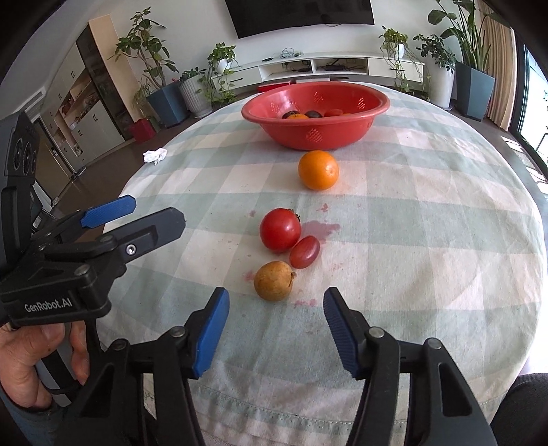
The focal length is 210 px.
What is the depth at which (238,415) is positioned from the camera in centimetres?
9.4

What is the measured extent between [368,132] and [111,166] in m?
3.172

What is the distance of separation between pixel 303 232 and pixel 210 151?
225 millimetres

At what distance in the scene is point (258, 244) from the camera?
177mm

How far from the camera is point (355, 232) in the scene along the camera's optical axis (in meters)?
0.161

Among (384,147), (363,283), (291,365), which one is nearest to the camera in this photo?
(291,365)

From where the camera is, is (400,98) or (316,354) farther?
(400,98)

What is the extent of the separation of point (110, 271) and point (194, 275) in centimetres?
10.9

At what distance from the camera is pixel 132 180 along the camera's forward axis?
12.70 inches

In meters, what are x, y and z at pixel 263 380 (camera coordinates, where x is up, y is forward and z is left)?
(-0.088, 0.108, 0.007)

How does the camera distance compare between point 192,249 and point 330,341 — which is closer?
point 330,341

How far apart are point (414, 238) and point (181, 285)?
20.1 centimetres

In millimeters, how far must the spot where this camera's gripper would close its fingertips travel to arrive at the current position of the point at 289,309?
17

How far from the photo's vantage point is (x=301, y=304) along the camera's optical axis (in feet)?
0.453

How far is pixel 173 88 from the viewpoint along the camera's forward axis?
5.764 ft

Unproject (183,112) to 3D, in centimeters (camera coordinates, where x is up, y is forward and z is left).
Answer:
(153.1, 205.2, 111.4)

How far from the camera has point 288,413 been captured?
0.091m

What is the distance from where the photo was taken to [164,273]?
179 mm

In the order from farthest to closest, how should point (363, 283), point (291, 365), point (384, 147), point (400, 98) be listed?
1. point (400, 98)
2. point (384, 147)
3. point (363, 283)
4. point (291, 365)

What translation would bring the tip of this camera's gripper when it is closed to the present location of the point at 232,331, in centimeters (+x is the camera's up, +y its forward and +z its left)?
(-2.8, 0.6, 3.1)

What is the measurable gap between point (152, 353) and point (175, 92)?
2701mm

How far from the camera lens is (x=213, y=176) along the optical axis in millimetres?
256

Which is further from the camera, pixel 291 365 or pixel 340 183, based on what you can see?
pixel 340 183

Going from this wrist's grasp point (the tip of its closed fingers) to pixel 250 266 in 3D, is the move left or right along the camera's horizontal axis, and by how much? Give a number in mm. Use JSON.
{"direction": "left", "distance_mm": 20}

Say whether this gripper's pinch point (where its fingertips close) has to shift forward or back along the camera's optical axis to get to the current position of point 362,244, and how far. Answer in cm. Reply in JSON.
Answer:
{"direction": "forward", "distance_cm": 2.4}

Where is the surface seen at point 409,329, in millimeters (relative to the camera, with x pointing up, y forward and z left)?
(-59, 106, -87)

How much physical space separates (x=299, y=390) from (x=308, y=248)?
0.096 m
